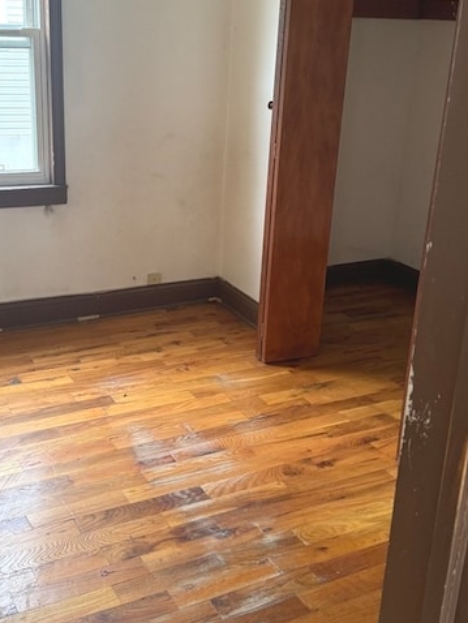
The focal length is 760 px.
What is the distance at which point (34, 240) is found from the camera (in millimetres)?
3668

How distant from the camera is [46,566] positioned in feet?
7.18

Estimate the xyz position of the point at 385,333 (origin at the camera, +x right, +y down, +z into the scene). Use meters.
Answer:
(0.77, 0.11, 3.96)

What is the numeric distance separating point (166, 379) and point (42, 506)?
1.02 meters

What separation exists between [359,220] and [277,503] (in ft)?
8.14

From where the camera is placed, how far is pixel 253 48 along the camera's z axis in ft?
12.0

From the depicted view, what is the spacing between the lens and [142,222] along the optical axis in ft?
12.9

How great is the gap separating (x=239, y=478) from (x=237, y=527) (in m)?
0.27

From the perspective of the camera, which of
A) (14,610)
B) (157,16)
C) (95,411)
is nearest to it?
(14,610)

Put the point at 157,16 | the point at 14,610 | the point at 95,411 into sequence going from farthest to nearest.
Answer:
the point at 157,16 → the point at 95,411 → the point at 14,610

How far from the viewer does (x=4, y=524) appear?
7.72 ft

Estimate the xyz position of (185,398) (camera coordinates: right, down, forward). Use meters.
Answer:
(-0.20, 0.36, 3.21)

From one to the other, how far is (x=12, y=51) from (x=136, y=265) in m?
1.22

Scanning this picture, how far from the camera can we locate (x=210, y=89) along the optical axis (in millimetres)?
3869

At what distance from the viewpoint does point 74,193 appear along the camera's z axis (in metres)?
3.69

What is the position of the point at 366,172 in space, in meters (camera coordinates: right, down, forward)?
(0.78, -0.82, 4.53)

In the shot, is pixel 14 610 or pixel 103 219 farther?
pixel 103 219

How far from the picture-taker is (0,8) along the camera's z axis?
10.8 feet

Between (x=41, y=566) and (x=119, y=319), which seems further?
(x=119, y=319)

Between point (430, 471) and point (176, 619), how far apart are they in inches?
51.2

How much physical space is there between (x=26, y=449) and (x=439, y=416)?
84.1 inches

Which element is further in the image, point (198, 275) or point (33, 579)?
point (198, 275)

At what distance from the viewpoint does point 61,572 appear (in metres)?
2.16
